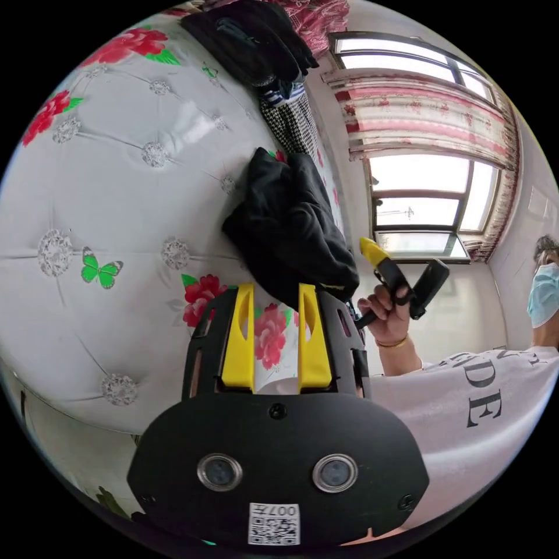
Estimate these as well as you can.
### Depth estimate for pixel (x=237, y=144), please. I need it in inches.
About 8.5 inches

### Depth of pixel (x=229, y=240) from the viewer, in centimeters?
About 21.4 centimeters

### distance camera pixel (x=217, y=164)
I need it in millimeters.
About 183 millimeters

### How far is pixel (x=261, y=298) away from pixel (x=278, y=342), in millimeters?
About 110 millimeters

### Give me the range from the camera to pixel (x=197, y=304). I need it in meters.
About 0.165 meters

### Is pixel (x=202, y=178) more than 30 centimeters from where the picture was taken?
No

